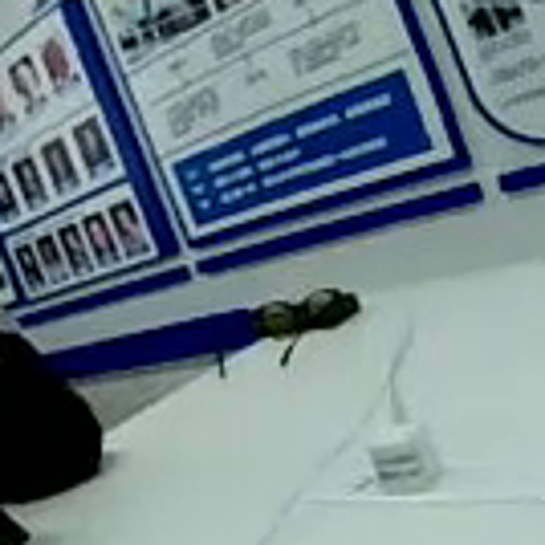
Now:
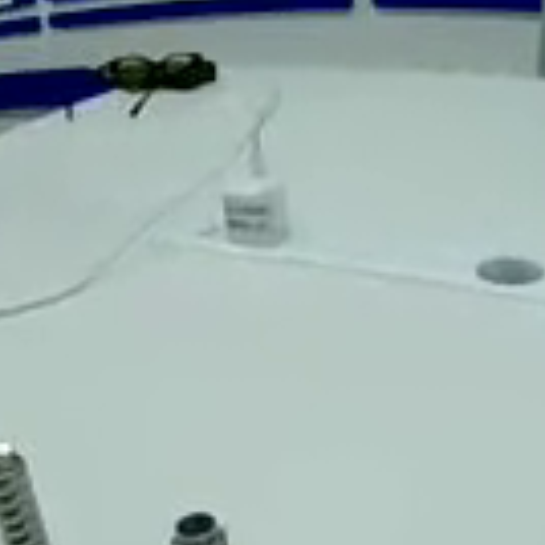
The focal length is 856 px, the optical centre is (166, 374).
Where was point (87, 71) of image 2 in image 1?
[243, 313]
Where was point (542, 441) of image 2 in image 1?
out of view
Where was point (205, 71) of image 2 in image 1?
[346, 304]
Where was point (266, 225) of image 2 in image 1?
[417, 471]
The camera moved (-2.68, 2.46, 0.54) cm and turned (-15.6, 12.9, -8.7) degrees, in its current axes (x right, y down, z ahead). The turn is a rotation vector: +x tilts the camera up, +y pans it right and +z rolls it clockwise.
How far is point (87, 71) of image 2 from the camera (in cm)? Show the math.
Same point in image 1: (243, 313)
Lens distortion: too large to triangulate
Depth by eye ≈ 295.5 cm
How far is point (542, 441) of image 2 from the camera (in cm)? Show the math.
Same point in image 1: out of view, so can't triangulate
Depth by eye ≈ 33.2 cm
